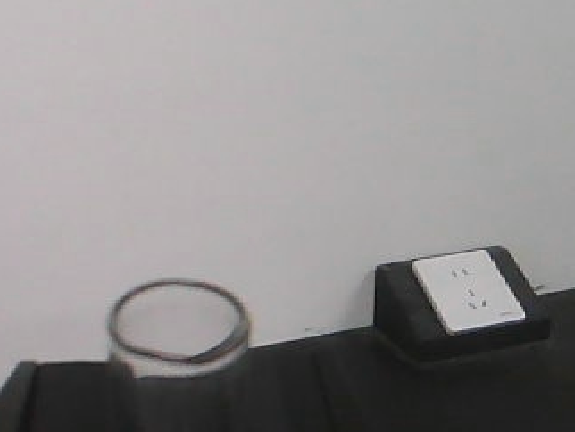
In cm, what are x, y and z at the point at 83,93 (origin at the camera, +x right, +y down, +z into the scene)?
(-17.4, -10.5, 73.7)

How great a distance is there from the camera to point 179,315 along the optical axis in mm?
103

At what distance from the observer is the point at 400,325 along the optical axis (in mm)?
888

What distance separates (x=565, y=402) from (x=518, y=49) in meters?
0.338

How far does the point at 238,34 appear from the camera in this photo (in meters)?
0.778

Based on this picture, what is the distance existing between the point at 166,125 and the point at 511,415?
38.5 centimetres

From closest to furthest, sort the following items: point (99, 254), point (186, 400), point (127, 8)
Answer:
point (186, 400) → point (127, 8) → point (99, 254)

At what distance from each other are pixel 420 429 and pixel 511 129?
334 mm

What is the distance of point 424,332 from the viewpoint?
2.846 feet

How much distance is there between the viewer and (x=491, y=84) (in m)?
0.904

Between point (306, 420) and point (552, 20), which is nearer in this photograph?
point (306, 420)

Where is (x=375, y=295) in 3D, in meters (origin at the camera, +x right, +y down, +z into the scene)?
(0.089, 0.081, 0.926)

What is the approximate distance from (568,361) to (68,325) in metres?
0.469

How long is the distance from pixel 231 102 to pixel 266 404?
0.704m

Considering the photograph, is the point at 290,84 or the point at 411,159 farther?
the point at 411,159

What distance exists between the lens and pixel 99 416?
4.05 inches

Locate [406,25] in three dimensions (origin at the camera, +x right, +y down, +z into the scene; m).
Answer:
(0.109, -0.178, 0.844)

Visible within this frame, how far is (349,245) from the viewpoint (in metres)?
0.898

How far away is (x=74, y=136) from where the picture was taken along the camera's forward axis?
0.746 metres

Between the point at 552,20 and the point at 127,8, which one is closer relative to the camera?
the point at 127,8

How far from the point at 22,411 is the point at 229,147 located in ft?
2.343

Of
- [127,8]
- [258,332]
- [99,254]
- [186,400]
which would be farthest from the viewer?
[258,332]

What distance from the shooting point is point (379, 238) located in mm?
909
